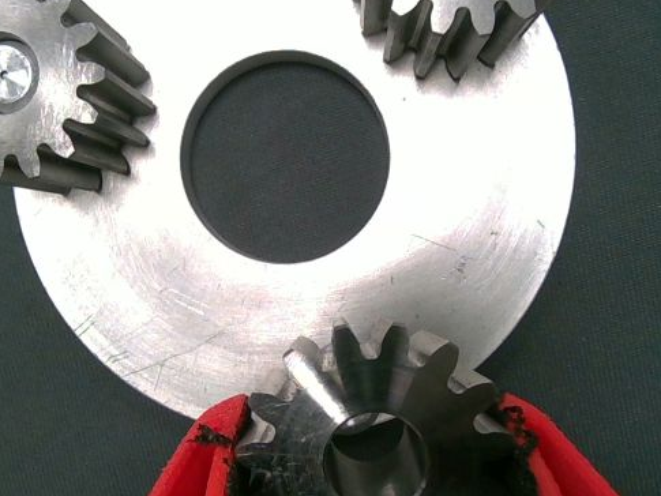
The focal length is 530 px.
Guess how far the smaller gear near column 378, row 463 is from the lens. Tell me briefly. Depth: 8.6 centimetres.
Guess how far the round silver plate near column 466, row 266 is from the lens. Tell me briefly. Depth: 12.9 centimetres.
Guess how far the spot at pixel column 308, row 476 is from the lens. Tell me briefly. Depth: 7.5 centimetres.
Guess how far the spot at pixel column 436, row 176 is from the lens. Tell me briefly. Depth: 12.9 centimetres.
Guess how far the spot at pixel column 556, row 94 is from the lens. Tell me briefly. Depth: 12.9 centimetres.
